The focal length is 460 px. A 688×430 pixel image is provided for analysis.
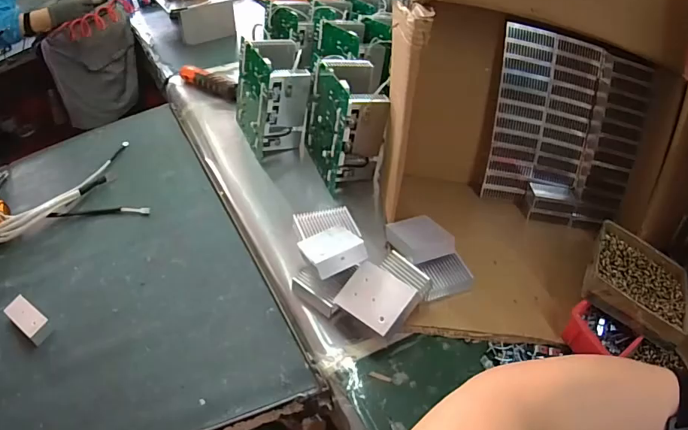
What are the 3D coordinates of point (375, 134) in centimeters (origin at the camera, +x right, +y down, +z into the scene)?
(5.4, -13.2, 75.6)

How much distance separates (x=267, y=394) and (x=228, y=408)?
0.049 metres

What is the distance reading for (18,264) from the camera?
0.635 m

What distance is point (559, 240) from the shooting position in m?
0.719

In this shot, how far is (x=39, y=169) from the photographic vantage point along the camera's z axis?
813 mm

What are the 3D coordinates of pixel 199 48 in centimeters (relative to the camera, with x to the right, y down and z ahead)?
(-39.8, -50.8, 126.5)

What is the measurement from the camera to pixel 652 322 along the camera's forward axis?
0.507m

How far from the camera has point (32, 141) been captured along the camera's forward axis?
182.5 centimetres

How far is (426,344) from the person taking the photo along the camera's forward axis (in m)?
0.564

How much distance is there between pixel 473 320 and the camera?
59.0cm

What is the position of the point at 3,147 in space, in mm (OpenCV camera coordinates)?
(-1592, -396, 1776)

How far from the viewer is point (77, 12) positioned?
1.102m

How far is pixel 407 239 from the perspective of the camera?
63.7cm

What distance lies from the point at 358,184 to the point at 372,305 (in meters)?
0.317
